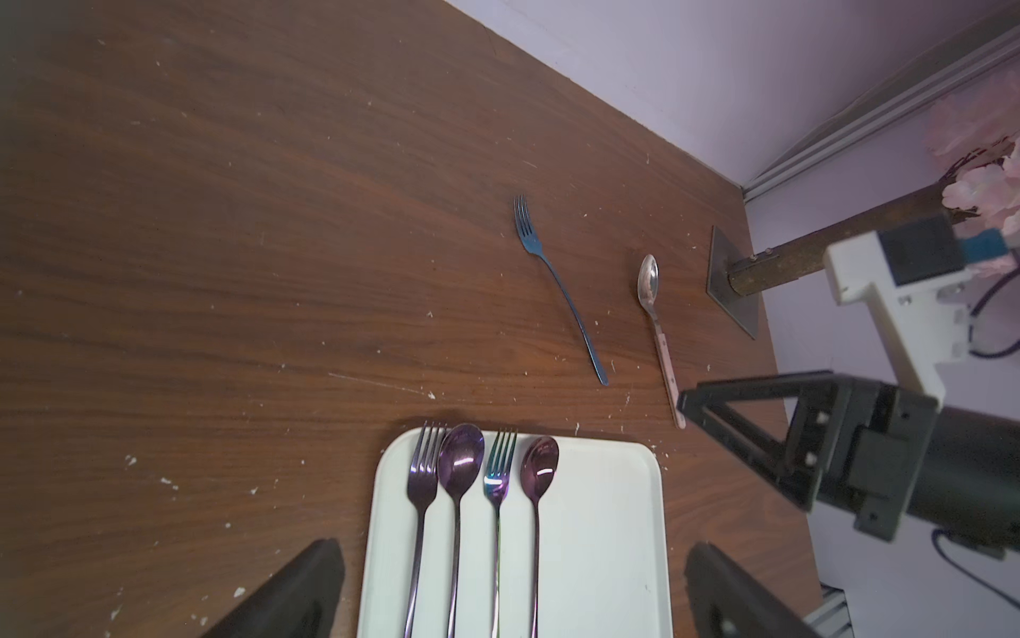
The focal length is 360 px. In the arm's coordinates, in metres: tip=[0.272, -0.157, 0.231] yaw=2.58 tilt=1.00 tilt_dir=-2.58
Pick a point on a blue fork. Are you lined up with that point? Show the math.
Blue fork: pixel (561, 287)
Going straight down, the gripper lands at: (348, 514)
Gap right in the image ≈ 0.204 m
Gap up in the image ≈ 0.229 m
Image right, in the arm's axes = (cos(yaw), sin(yaw)) = (cos(2.58), sin(2.58)) = (-0.846, 0.533)
Image up, in the arm's axes = (-sin(yaw), cos(yaw)) = (-0.533, -0.846)
Move = gap right × image right + gap up × image up = 0.204 × (-0.846, 0.533) + 0.229 × (-0.533, -0.846) = (-0.295, -0.085) m
Goal = tip + move = (0.272, -0.157) + (-0.295, -0.085) = (-0.023, -0.242) m
Length of the move = √((-0.295)² + (-0.085)²) = 0.307 m
Lined up (within 0.02 m)? 0.307 ≥ 0.02, so no
